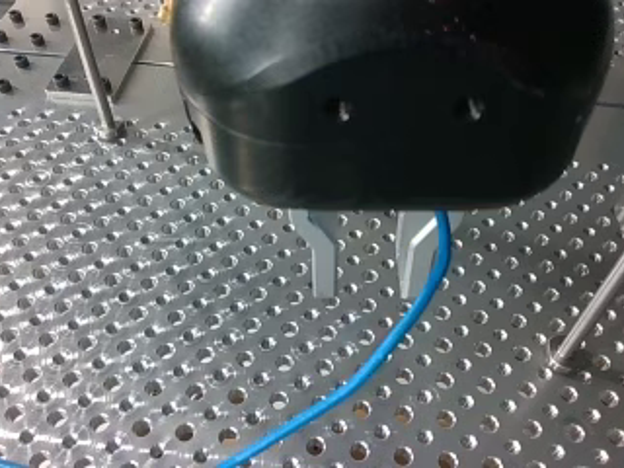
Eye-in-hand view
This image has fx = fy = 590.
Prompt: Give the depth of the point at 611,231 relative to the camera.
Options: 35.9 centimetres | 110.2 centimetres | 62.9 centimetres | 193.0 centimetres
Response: 35.9 centimetres

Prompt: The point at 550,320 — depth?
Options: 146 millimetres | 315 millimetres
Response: 315 millimetres

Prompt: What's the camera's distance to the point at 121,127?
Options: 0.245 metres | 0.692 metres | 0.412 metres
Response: 0.412 metres

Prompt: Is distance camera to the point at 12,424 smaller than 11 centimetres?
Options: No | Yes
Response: No

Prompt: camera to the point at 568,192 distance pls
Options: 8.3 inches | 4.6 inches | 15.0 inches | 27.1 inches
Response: 15.0 inches

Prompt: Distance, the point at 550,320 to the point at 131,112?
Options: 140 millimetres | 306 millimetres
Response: 306 millimetres

